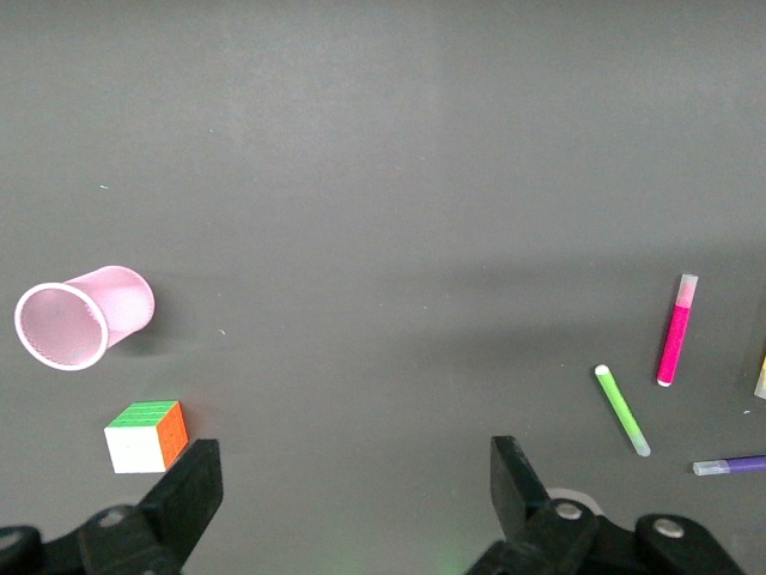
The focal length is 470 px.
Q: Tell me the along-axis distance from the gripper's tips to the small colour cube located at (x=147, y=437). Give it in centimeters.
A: 34.1 cm
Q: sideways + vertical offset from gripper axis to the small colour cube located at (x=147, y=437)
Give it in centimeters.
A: 25.8 cm left, 13.1 cm down
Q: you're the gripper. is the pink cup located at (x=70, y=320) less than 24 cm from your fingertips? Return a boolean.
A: false
